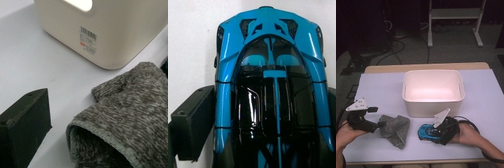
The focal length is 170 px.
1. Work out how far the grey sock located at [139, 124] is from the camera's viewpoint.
4.7 in
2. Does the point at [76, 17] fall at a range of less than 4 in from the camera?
no
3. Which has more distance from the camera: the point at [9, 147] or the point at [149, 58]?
the point at [149, 58]
